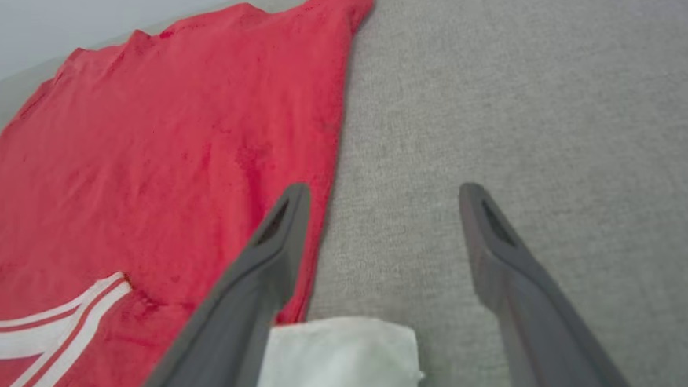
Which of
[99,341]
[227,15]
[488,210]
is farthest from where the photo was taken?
[227,15]

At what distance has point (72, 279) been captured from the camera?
224 millimetres

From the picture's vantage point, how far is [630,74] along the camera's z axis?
183 mm

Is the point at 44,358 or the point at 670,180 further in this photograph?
the point at 44,358

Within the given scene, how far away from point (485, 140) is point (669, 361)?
0.116 m

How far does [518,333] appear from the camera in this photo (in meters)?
0.071

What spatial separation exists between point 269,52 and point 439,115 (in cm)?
14.6

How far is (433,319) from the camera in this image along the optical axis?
15.5 cm

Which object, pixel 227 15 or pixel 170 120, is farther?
pixel 227 15

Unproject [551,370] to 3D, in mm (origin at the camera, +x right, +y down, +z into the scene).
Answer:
(34, 30, 61)

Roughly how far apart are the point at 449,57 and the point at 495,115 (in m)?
0.056

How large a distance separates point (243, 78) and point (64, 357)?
0.629 feet

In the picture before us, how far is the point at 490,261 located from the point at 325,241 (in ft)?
0.366

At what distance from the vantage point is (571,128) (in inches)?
6.96

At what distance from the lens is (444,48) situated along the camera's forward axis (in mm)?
233

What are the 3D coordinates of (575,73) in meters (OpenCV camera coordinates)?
(0.126, -0.066, 0.194)

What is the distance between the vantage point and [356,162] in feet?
0.669

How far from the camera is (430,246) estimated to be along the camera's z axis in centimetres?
16.9

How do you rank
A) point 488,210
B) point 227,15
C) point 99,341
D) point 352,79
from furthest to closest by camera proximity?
1. point 227,15
2. point 352,79
3. point 99,341
4. point 488,210

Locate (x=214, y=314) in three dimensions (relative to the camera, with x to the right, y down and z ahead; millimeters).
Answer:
(-23, 22, 72)

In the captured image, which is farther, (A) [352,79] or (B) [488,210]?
(A) [352,79]

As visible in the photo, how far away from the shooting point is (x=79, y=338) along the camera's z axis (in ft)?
0.647

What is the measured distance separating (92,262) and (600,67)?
30.0cm
